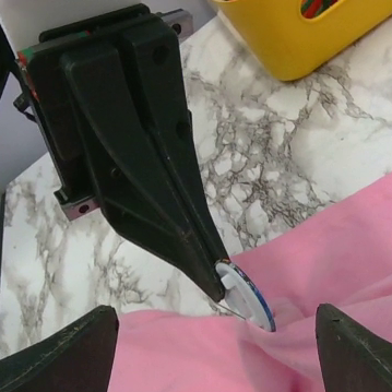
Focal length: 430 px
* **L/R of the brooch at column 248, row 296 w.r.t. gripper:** right
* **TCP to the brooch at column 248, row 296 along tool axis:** 3 cm
